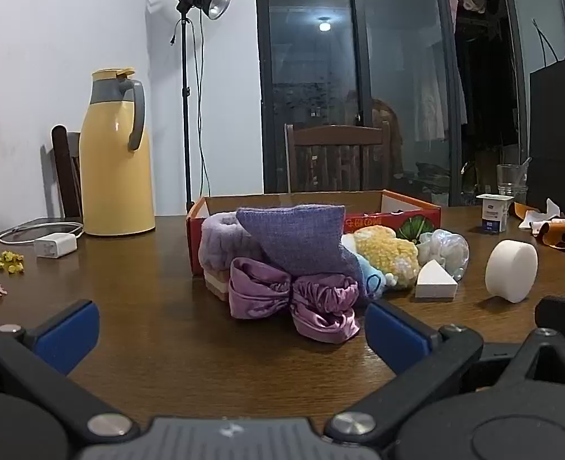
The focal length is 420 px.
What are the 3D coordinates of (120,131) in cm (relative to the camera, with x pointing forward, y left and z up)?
(66.8, 27.8, 16.9)

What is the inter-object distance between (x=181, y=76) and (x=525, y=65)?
83.76 inches

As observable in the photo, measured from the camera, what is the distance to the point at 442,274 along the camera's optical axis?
1.327 ft

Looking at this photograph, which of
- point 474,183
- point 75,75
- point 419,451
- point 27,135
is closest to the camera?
point 419,451

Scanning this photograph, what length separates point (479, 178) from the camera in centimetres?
309.9

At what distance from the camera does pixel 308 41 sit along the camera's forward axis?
2176 millimetres

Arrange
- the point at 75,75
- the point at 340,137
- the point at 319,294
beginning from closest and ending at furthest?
the point at 319,294 < the point at 75,75 < the point at 340,137

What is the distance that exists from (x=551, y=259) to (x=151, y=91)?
2.001 meters

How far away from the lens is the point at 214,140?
211.5 cm

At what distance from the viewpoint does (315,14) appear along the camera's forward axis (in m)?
2.144

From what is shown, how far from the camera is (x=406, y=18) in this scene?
7.126 ft

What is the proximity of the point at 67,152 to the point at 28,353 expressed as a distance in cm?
101.5

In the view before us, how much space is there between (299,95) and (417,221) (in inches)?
73.78

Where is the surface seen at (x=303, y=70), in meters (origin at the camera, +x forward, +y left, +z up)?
(2.209, -0.129, 0.879)

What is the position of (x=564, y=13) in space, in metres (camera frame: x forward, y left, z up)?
(2.146, -2.053, 1.440)

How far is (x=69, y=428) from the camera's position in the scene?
2.26 inches

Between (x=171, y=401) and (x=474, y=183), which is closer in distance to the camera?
(x=171, y=401)

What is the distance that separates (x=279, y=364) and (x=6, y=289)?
1.135ft

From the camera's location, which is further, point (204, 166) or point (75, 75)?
point (204, 166)

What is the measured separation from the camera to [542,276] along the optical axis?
43.3cm

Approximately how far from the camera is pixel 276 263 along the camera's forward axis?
0.355 metres

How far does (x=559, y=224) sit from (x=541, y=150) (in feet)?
0.947
